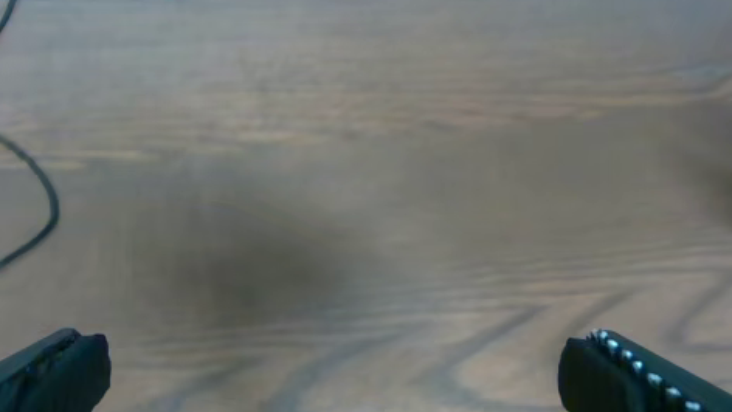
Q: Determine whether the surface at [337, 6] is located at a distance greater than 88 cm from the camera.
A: No
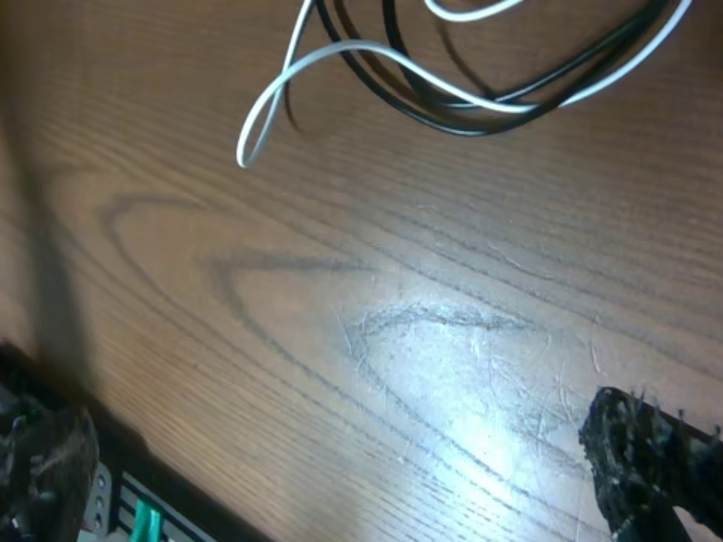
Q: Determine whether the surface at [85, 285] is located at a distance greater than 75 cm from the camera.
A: No
